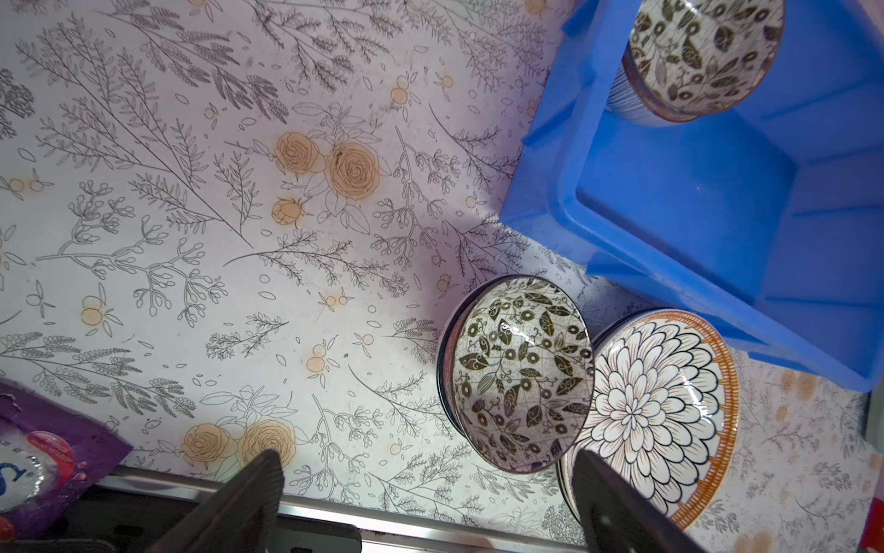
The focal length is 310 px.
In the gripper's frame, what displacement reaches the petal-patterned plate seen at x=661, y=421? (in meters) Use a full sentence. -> The TCP reaches the petal-patterned plate seen at x=661, y=421 after a tool-frame translation of 0.24 m right, 0.17 m down and 0.16 m forward.
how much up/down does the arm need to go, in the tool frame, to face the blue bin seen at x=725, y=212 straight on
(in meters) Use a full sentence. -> To line the gripper up with the blue bin in its own frame, it must move 0.01 m up.
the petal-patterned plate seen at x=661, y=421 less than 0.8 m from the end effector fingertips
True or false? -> True.
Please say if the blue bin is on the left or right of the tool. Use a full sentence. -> The blue bin is positioned to the gripper's right.
